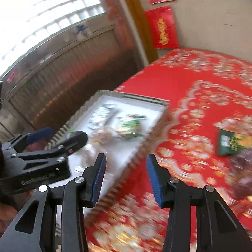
Along the optical axis, the white tray at pixel (147, 101) is offset behind pixel (203, 139) by 77 mm.
Along the optical axis, pixel (88, 130) is offset behind pixel (177, 225) by 271 mm.
Along the optical axis, pixel (110, 147) is offset behind pixel (199, 160) by 76 mm.
Along the optical axis, pixel (191, 72) is offset behind pixel (155, 142) by 110 mm.
